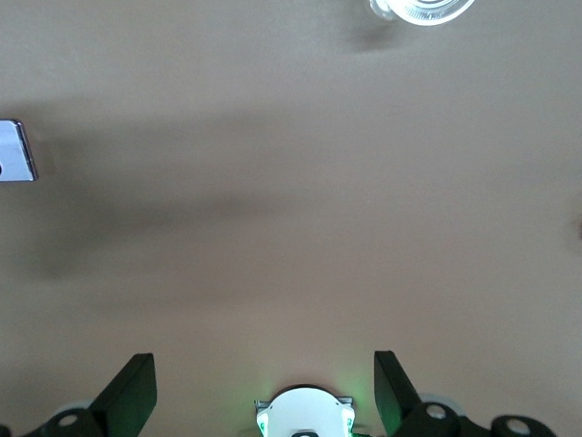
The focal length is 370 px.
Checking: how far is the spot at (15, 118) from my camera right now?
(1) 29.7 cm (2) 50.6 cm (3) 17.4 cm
(2) 50.6 cm

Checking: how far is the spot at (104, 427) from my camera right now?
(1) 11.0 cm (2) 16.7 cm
(1) 11.0 cm

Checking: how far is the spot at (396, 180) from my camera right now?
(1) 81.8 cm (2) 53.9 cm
(2) 53.9 cm

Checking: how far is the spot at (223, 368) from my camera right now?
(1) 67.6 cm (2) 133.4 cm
(1) 67.6 cm

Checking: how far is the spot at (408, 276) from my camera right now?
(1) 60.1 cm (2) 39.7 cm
(1) 60.1 cm

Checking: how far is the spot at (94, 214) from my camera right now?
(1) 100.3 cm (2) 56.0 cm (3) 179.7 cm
(2) 56.0 cm

